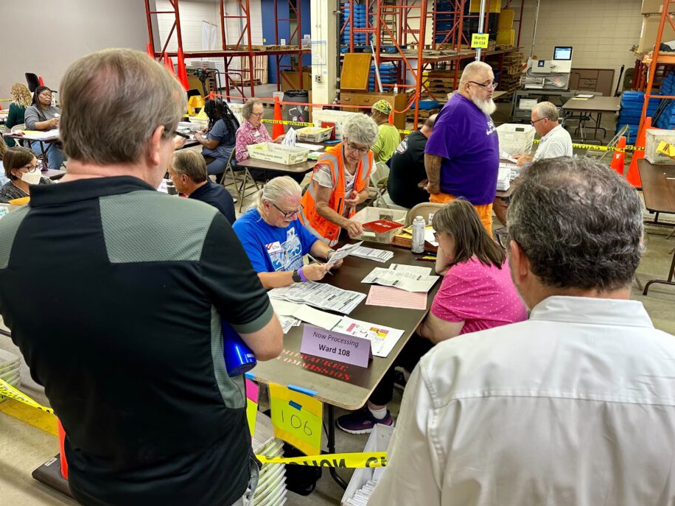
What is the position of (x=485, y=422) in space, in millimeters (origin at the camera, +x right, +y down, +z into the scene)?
(246, 281, 812)

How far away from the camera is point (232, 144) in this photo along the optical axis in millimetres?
6637

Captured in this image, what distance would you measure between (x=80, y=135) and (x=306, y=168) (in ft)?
15.2

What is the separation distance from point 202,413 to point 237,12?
67.4ft

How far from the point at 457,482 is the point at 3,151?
4.61 metres

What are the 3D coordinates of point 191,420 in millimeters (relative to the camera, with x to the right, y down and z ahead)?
(-308, 356, 1050)

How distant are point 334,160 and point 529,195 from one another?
97.4 inches

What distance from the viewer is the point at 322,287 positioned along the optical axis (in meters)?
2.64

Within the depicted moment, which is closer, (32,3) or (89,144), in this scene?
(89,144)

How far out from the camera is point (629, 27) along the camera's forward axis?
1402 cm

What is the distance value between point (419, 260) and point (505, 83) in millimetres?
12995

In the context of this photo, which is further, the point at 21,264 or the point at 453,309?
the point at 453,309

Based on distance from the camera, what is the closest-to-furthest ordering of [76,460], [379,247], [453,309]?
1. [76,460]
2. [453,309]
3. [379,247]

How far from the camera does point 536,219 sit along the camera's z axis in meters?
0.91

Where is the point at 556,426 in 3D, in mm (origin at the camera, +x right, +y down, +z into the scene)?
(352, 278, 782)

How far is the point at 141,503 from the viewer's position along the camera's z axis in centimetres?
109

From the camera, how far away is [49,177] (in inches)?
195

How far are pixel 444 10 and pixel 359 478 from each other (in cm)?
1449

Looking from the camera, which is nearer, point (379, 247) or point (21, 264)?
point (21, 264)

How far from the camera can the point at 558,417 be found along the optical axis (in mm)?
779

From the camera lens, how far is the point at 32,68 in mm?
11855

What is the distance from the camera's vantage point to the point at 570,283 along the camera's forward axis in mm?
871

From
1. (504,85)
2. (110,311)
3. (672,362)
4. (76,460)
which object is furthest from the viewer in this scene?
(504,85)
